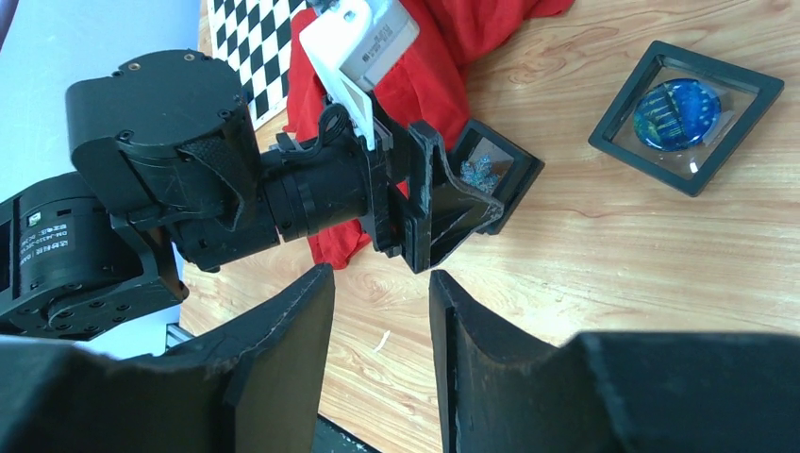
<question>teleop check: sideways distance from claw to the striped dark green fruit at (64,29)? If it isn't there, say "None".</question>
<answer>None</answer>
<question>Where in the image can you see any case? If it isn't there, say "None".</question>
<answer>(514,162)</answer>
